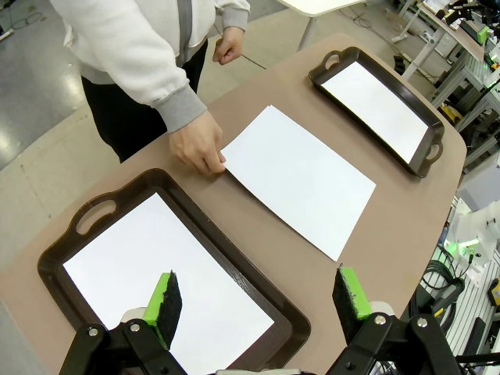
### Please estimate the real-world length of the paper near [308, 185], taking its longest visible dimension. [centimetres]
29.7

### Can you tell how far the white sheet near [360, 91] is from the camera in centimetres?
70.2

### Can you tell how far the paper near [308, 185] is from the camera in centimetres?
55.1

